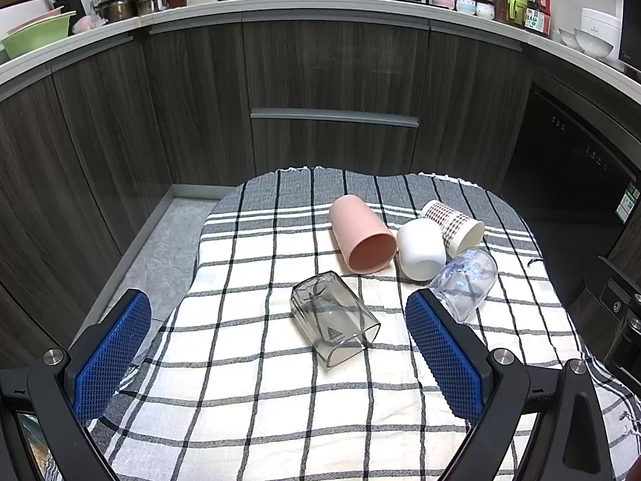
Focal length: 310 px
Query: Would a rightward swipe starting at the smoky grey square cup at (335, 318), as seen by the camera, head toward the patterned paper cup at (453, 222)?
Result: yes
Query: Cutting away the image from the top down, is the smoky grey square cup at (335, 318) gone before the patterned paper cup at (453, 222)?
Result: no
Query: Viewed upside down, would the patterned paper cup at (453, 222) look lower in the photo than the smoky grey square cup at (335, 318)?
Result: yes
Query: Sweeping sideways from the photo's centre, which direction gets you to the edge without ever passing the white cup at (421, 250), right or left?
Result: left
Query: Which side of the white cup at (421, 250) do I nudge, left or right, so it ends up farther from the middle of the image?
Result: left
